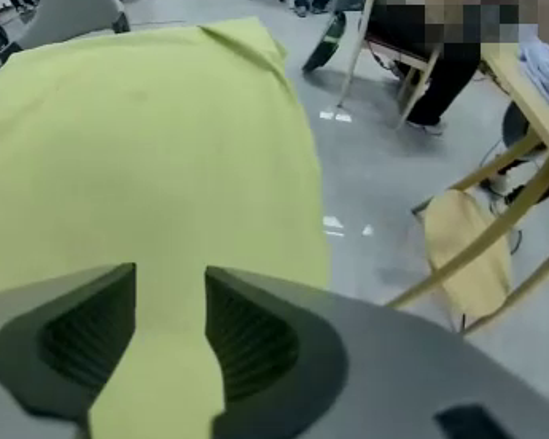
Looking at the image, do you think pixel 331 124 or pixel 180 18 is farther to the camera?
pixel 180 18

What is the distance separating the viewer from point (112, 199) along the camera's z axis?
0.176m

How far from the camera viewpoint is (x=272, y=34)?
5.517ft

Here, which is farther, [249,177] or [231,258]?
[249,177]

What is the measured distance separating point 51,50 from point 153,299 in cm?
56.9

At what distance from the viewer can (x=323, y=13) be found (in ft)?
6.817

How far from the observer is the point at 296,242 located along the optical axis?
20.1cm

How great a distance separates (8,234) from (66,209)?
7.1 cm

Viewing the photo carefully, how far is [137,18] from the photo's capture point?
5.544 feet

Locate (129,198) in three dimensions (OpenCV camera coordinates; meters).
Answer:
(-0.121, -0.014, 0.180)

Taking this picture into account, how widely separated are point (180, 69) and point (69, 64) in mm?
238

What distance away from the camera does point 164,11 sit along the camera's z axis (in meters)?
1.799

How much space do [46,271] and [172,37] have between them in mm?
426

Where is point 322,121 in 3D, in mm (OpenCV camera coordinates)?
(270, -485, 1240)

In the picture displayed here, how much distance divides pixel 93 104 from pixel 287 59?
1.625 meters

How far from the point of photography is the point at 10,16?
1.219 m

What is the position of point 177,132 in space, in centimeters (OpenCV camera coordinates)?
(-9.5, -8.7, 21.8)

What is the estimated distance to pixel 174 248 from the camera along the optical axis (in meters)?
0.169

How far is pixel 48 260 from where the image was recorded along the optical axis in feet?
0.475

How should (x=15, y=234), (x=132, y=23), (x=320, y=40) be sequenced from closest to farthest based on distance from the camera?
(x=15, y=234) → (x=320, y=40) → (x=132, y=23)

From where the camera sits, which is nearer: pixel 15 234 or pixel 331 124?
pixel 15 234

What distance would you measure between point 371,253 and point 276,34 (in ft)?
5.895

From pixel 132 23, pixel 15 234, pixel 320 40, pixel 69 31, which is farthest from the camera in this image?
pixel 132 23
